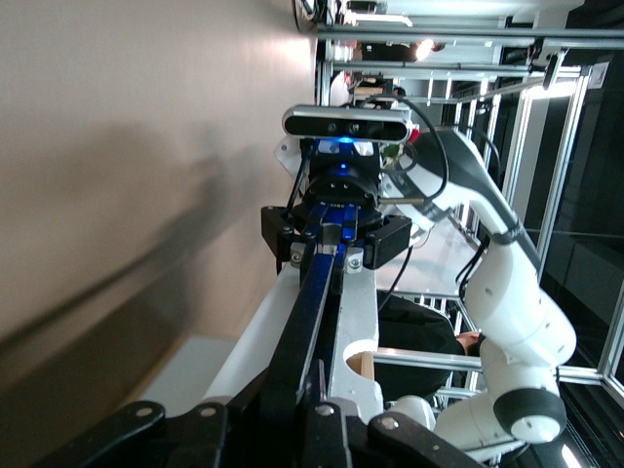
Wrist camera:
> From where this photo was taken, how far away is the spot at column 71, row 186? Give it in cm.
~23.7 centimeters
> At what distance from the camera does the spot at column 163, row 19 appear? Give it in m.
~0.330 meters
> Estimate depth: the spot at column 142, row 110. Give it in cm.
~31.0 centimeters
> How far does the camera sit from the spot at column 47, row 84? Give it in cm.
~21.4 centimeters
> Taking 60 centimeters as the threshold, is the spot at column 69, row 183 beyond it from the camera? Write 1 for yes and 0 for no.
0
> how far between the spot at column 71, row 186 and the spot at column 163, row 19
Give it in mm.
~186 millimeters
